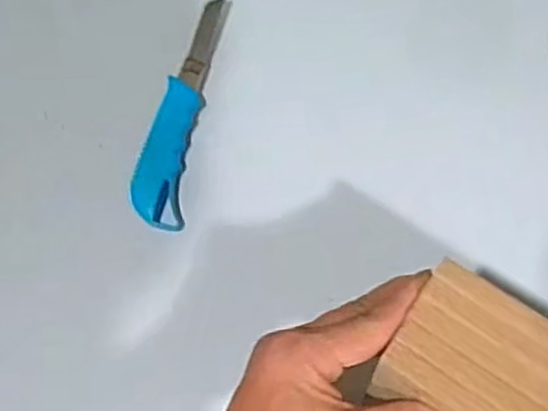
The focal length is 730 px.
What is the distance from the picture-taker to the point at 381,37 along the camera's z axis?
647 millimetres

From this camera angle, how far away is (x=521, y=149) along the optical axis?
1.910 ft

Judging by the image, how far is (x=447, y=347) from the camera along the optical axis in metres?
0.358

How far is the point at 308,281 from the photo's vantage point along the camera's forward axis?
579 millimetres

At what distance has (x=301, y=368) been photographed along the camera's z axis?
34.6cm

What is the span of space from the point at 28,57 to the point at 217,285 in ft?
0.895

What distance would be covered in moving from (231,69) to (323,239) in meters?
0.174

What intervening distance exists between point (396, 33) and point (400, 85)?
0.052 metres

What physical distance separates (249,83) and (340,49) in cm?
8.9

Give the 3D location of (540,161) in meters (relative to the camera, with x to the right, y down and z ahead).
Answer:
(0.218, -0.036, 0.574)

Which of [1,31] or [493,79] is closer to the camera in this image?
[493,79]

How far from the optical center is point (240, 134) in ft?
2.025

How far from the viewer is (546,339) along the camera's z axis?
0.353m

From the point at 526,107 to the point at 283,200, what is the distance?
0.217 m

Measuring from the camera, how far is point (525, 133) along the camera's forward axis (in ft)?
1.915

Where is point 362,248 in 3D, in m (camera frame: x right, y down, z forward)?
(0.071, 0.033, 0.575)

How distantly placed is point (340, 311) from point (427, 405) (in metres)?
0.064

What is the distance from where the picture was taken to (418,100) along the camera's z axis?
624 millimetres

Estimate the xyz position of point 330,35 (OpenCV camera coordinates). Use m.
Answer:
(0.052, -0.156, 0.655)
